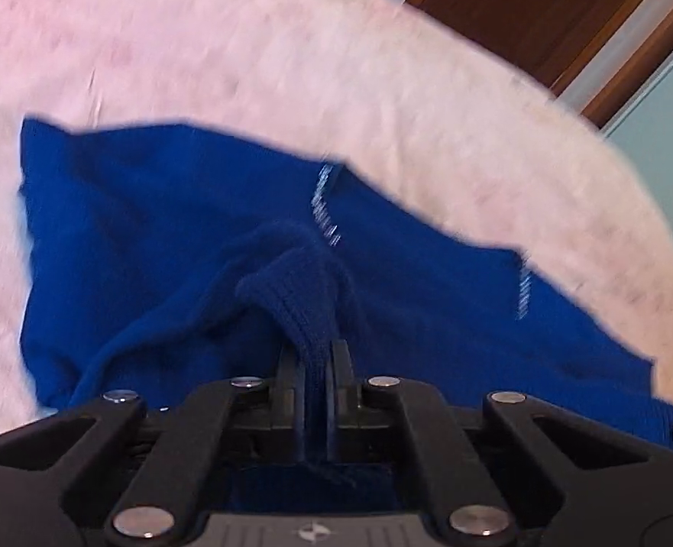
When you look at this picture and think about how far things are from the camera, which would you say is nearer, the spot at pixel (364, 65) or the small royal-blue knitted garment @ (182, 226)? the small royal-blue knitted garment @ (182, 226)
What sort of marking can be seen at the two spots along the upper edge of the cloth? Short lines of whitish stitching
The spot at pixel (1, 361) and the spot at pixel (247, 214): which one is nearer to the camera? the spot at pixel (1, 361)
please estimate depth for the spot at pixel (576, 60) ~2478 mm
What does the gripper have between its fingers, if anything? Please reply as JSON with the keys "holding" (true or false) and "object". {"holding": true, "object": "blue fabric"}
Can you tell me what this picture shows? A black two-fingered gripper is pinching a piece of blue fabric that is spread over a pale pinkish surface.
Measure the straight-line distance from the small royal-blue knitted garment @ (182, 226) to the spot at pixel (111, 208). ~37 mm
